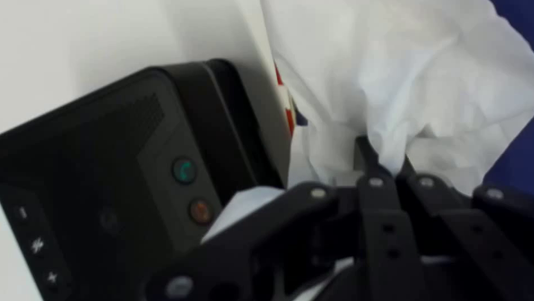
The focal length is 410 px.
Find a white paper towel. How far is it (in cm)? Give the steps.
Position in the image: (411, 70)
Edge pixels: (274, 53), (533, 53)
Size in the image = 533 - 274 = 259 px
True size ≈ 10.1 cm
Depth = focal length × true size / size in the image = 410 × 10.1 / 259 = 16.0 cm
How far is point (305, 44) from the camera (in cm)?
15.7
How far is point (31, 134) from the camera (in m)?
0.210
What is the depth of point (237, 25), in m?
0.244
